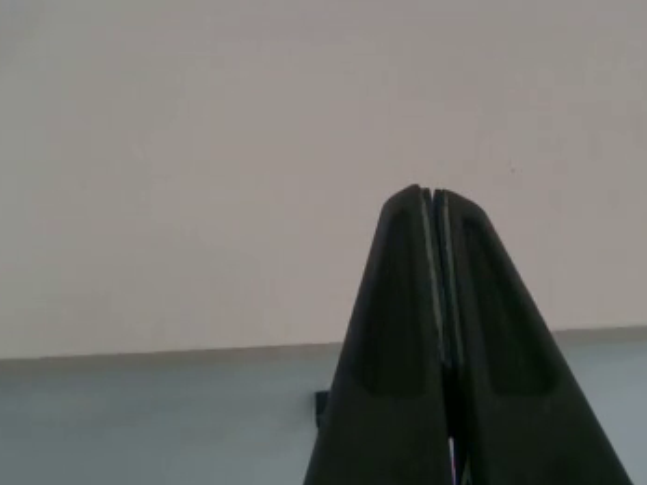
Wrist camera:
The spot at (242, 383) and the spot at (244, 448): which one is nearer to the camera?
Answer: The spot at (242, 383).
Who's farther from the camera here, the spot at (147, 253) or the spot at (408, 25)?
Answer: The spot at (408, 25).
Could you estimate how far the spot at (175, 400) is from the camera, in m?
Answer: 0.417 meters.
